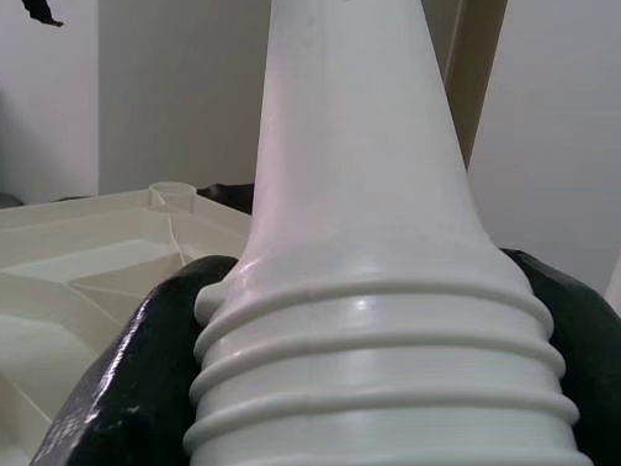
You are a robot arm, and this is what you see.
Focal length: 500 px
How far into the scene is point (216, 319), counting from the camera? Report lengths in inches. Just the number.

2.5

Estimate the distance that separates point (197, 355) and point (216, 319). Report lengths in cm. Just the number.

0.6

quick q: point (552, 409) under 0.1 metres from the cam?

Yes.

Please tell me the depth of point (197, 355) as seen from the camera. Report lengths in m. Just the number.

0.065

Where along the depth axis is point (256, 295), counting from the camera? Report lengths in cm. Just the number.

6.0

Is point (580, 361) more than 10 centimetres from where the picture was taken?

No.

